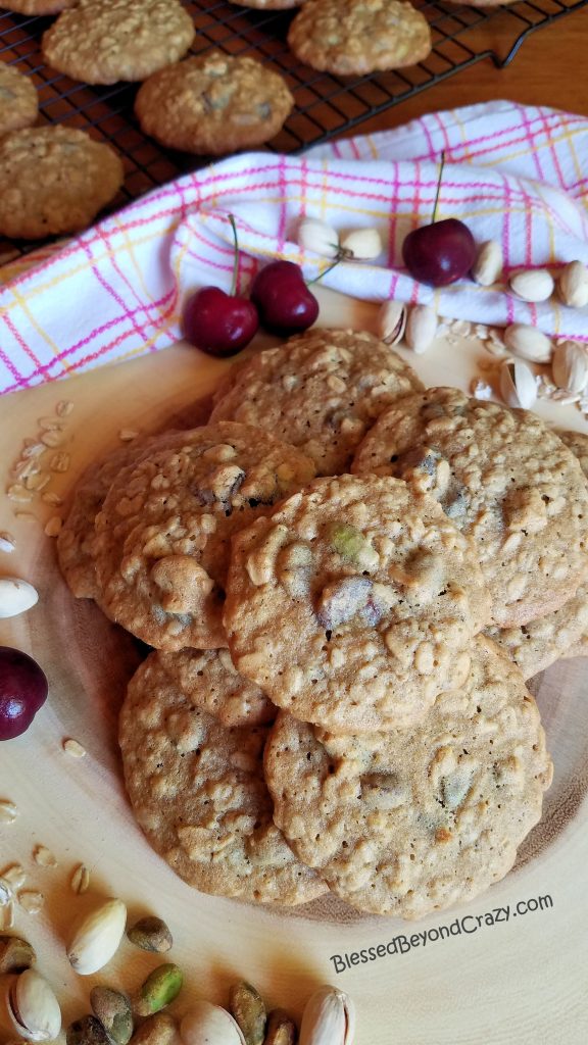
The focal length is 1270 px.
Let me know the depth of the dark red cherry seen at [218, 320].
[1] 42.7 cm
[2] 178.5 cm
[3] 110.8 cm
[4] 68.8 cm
[1]
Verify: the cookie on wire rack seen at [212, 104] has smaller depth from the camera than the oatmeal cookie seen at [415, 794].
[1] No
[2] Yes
[1]
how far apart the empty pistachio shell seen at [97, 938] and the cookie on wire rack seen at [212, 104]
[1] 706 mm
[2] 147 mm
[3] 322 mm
[3]
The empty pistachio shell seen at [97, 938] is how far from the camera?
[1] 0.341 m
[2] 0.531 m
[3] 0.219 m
[1]
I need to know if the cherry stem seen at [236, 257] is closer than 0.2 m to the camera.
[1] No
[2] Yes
[1]
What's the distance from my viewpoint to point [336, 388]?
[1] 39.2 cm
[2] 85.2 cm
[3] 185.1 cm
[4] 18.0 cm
[1]
